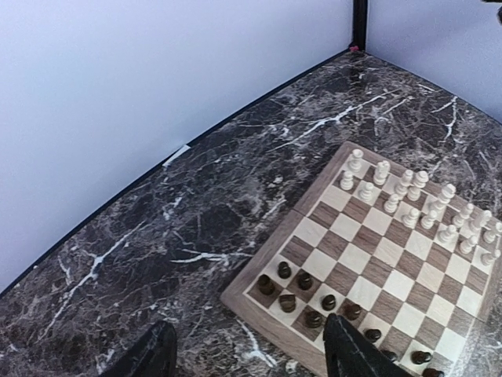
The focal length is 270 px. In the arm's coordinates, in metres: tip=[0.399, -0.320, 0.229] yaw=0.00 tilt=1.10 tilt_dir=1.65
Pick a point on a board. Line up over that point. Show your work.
Board: pixel (420, 290)
Spot straight below the gripper: (281, 357)
Gap right in the image ≈ 0.164 m
Gap up in the image ≈ 0.046 m
Image right, in the arm's axes = (cos(yaw), sin(yaw)) = (cos(0.00), sin(0.00)) = (1.000, 0.000)
Image up, in the arm's axes = (-sin(yaw), cos(yaw)) = (0.000, 1.000)
Move = gap right * image right + gap up * image up = 0.164 * (1.000, 0.000) + 0.046 * (0.000, 1.000) = (0.164, 0.046) m
New position = tip + move = (0.399, -0.320) + (0.164, 0.046) = (0.563, -0.274) m
Length of the move = sqrt(0.164^2 + 0.046^2) = 0.170 m
Already lined up (within 0.02 m)? 0.170 >= 0.02, so no
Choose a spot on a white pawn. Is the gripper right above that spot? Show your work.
White pawn: pixel (347, 180)
Spot straight below the gripper: (281, 357)
Gap right in the image ≈ 0.103 m
Gap up in the image ≈ 0.196 m
Image right, in the arm's axes = (cos(yaw), sin(yaw)) = (cos(0.00), sin(0.00)) = (1.000, 0.000)
Image up, in the arm's axes = (-sin(yaw), cos(yaw)) = (0.000, 1.000)
Move = gap right * image right + gap up * image up = 0.103 * (1.000, 0.000) + 0.196 * (0.000, 1.000) = (0.103, 0.196) m
New position = tip + move = (0.399, -0.320) + (0.103, 0.196) = (0.502, -0.124) m
Length of the move = sqrt(0.103^2 + 0.196^2) = 0.221 m
Lined up (within 0.02 m)? 0.221 >= 0.02, so no
